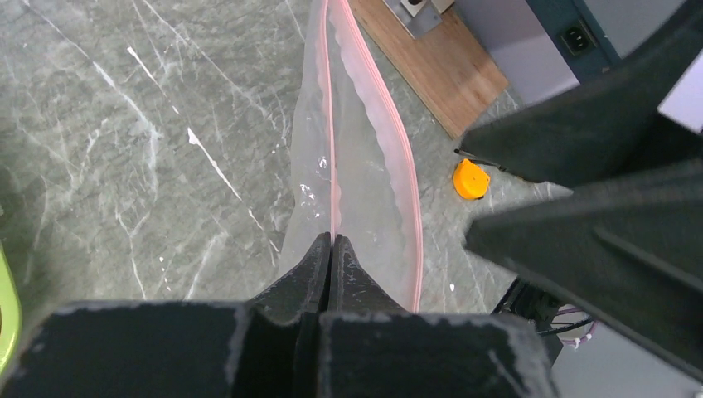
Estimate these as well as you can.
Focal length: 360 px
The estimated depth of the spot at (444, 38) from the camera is 0.645 m.
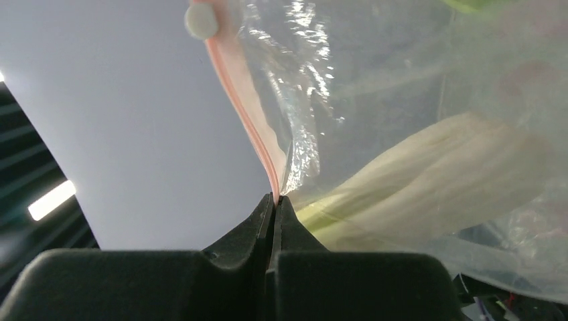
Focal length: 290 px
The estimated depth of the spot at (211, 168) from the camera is 0.629 m.
